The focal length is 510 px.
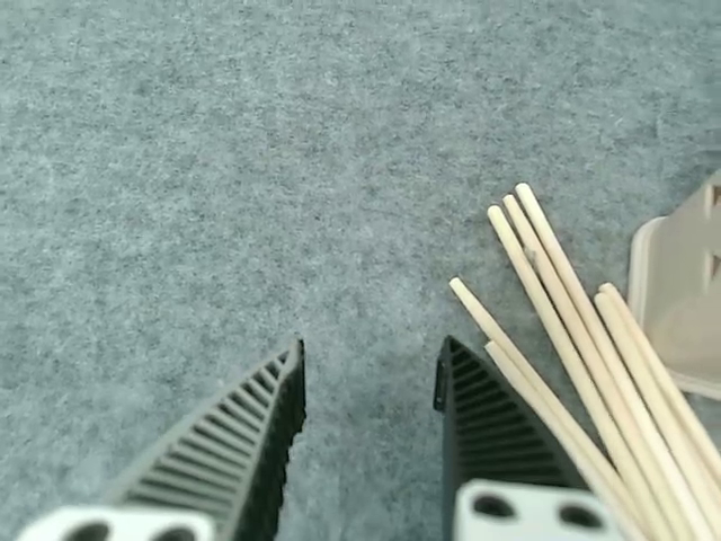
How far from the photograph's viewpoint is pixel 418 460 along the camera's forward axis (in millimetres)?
177

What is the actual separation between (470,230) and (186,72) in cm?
15.6

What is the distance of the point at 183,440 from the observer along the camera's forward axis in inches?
3.79

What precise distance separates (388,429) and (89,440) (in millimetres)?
104

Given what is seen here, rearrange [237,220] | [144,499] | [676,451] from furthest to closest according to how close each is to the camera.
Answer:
[237,220]
[676,451]
[144,499]

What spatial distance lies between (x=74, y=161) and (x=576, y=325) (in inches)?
8.65

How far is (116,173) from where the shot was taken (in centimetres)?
22.4

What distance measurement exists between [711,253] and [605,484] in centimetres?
8.0

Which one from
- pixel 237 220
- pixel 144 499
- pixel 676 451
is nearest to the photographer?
pixel 144 499

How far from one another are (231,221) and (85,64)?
0.382 ft

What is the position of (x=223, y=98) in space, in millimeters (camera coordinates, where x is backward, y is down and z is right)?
(-240, -82, -63)

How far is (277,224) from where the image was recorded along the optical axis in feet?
0.697

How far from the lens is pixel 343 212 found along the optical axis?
21.6 centimetres

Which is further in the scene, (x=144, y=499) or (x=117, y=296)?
(x=117, y=296)

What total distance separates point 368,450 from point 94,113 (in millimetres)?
196

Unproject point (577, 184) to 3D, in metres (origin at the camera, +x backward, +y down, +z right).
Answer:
(-0.222, -0.039, 0.096)

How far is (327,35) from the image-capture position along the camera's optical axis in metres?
0.257

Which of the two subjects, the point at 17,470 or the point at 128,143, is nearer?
the point at 17,470

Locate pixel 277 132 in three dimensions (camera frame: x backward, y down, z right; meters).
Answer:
(-0.236, -0.065, -0.037)

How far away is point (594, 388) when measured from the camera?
0.174 metres

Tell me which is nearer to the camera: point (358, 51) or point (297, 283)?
point (297, 283)

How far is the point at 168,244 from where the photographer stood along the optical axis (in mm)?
208

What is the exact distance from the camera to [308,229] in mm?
212
